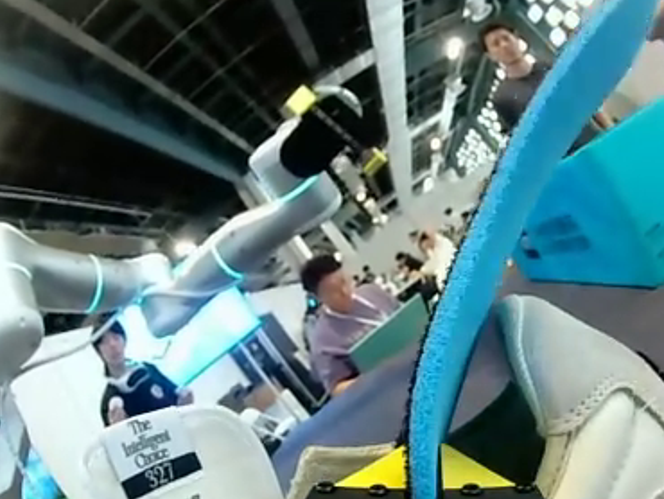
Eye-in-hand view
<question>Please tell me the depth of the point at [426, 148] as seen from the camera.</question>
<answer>Around 7.53 m.</answer>
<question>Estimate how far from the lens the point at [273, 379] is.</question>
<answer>Around 4.63 m.</answer>
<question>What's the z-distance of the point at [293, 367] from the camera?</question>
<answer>Around 4.99 m.</answer>
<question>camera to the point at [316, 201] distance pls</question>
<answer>Around 0.63 m.</answer>
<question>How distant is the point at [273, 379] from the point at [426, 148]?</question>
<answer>Around 5.45 m.</answer>
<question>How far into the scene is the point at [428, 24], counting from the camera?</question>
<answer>Around 5.61 m.</answer>
